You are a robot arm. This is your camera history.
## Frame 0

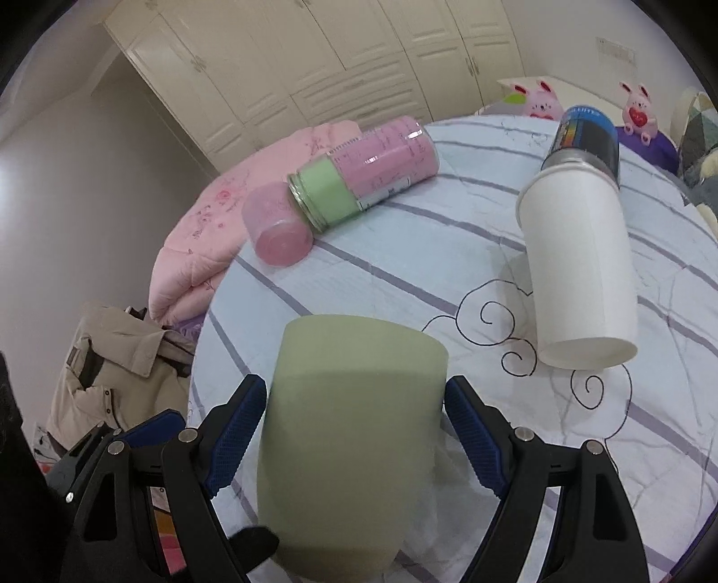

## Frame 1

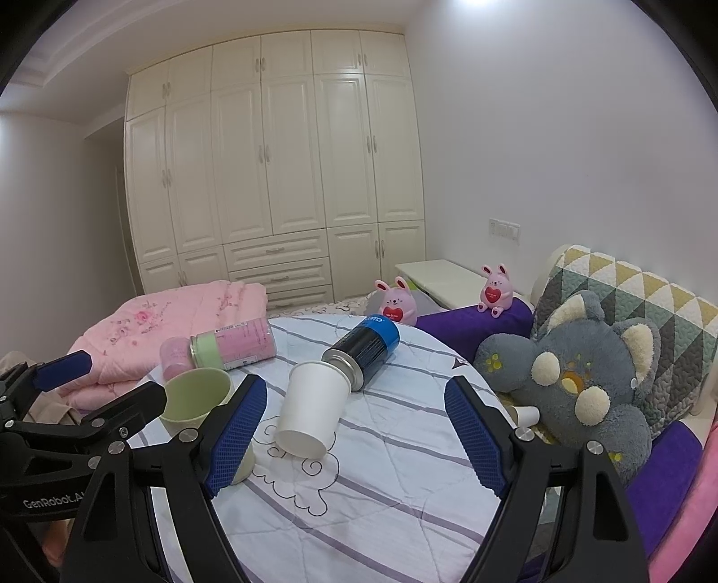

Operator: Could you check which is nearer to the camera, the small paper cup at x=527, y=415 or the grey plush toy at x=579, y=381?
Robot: The grey plush toy
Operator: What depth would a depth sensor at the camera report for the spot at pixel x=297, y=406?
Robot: 252 millimetres
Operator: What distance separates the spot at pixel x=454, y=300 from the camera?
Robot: 1206 millimetres
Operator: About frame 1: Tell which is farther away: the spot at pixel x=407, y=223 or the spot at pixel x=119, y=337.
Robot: The spot at pixel x=407, y=223
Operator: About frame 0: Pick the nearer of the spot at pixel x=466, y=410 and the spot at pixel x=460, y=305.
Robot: The spot at pixel x=466, y=410
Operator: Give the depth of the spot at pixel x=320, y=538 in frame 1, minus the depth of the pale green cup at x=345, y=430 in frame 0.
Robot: 78 millimetres
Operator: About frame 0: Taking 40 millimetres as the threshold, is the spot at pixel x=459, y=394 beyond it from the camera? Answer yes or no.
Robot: Yes
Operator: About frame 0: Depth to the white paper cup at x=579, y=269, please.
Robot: 86 millimetres
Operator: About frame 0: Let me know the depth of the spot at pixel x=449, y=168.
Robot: 243 millimetres
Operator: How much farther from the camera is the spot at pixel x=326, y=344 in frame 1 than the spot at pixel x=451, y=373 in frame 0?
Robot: 323 millimetres
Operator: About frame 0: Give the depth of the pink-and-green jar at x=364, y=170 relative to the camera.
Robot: 217 millimetres
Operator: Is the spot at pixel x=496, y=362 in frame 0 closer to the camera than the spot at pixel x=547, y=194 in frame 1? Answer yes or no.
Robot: Yes
